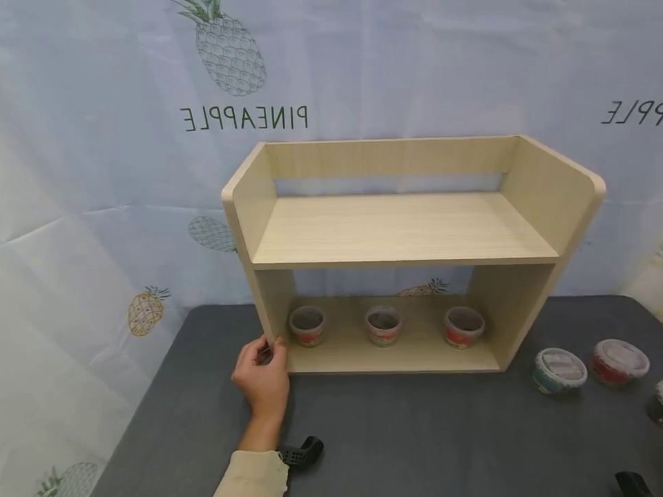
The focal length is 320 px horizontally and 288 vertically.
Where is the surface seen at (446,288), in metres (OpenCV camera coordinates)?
(0.257, 0.099, 0.702)

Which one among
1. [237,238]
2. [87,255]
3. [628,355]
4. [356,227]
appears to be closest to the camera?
[237,238]

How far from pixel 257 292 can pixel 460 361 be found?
39.9cm

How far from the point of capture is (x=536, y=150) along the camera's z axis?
420mm

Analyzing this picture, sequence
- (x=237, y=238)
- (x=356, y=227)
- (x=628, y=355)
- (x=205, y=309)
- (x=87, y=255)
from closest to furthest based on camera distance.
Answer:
1. (x=237, y=238)
2. (x=356, y=227)
3. (x=628, y=355)
4. (x=87, y=255)
5. (x=205, y=309)

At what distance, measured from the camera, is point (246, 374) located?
469 mm

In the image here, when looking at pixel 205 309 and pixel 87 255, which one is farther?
pixel 205 309

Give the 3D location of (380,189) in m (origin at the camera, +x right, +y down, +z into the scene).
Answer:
(0.085, -0.113, 0.548)

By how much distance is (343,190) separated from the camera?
0.549 meters

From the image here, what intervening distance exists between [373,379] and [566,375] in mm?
310

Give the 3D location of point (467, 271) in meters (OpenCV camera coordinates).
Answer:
(0.296, 0.055, 0.682)

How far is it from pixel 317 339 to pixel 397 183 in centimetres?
34.7

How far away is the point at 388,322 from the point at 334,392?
0.538ft

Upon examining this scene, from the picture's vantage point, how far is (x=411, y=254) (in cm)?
38.5

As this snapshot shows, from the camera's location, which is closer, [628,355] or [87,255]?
[628,355]

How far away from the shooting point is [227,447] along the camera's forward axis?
1.645ft

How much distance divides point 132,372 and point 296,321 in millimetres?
380

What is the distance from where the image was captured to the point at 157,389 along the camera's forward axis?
568 mm

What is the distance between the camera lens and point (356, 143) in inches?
19.20

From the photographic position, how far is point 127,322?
67.4 cm

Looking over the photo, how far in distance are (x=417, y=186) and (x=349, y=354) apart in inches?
14.40

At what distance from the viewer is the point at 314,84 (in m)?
0.445

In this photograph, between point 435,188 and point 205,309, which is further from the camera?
point 205,309
